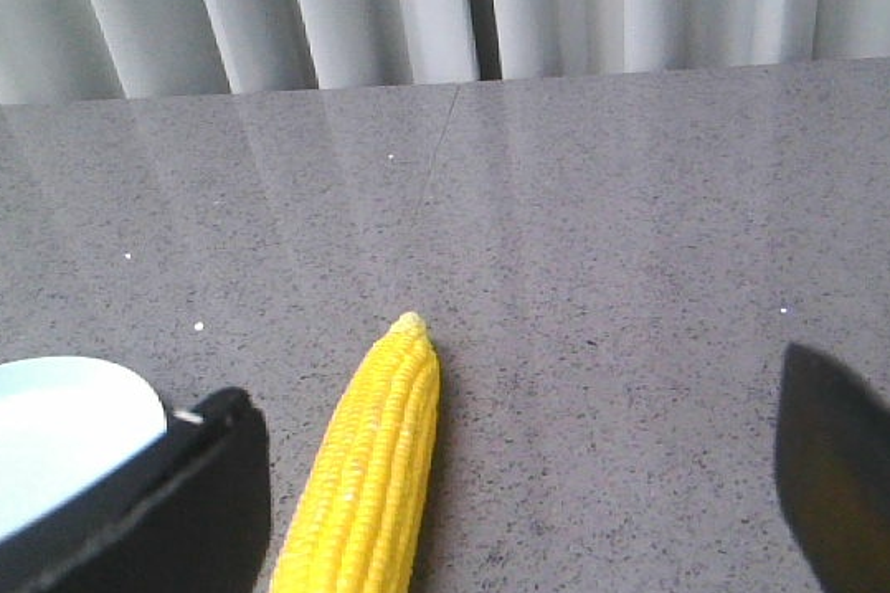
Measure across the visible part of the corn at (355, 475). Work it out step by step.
Physical size ~ 4.5 cm
Edges: (315, 466), (424, 491)
Size in pixels = sqrt((424 - 315)**2 + (491 - 466)**2) = 112 px
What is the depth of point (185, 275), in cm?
53.0
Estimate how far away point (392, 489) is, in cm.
31.9
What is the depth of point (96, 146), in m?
0.708
